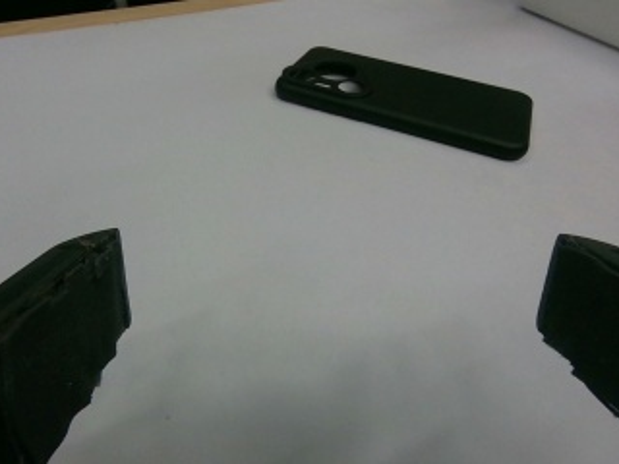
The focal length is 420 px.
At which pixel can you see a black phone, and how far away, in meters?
[407, 99], 0.276 meters

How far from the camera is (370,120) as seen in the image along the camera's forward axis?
26.9cm

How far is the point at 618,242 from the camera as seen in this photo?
0.693 feet

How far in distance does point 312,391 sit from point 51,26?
0.418 metres

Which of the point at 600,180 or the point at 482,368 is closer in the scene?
the point at 482,368

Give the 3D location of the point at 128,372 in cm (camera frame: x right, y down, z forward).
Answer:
(-6.4, 5.0, 14.6)

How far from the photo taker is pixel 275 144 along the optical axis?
0.250m

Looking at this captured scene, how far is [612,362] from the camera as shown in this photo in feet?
0.251

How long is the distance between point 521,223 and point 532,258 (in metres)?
0.023

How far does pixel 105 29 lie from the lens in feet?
1.148

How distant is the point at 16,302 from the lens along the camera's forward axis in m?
0.060

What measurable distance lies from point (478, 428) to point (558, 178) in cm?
16.3

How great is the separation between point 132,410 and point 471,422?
114 millimetres

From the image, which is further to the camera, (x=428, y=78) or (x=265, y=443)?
(x=428, y=78)

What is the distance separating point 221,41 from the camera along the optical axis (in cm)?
34.7

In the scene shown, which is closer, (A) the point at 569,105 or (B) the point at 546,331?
(B) the point at 546,331

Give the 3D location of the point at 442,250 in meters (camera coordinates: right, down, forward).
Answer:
(0.062, 0.009, 0.198)

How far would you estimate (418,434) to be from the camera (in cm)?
14.0
